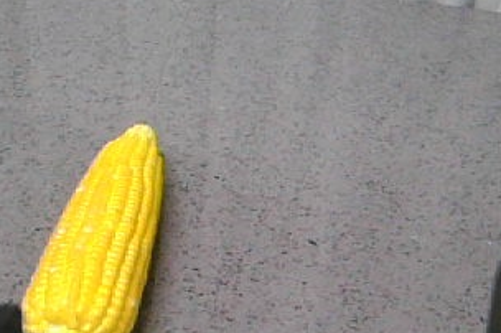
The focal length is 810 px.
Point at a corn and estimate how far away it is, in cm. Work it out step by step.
Position in the image: (99, 249)
Edge pixels: (55, 228), (150, 271)
Span in the image = √((150 − 55)² + (271 − 228)²) = 104 px
Actual span ≈ 5.1 cm
Depth = focal length × actual span ÷ span in the image = 810 × 5.1 ÷ 104 = 39.7 cm
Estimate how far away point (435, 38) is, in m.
0.71
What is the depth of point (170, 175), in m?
0.52
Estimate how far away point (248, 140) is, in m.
0.55
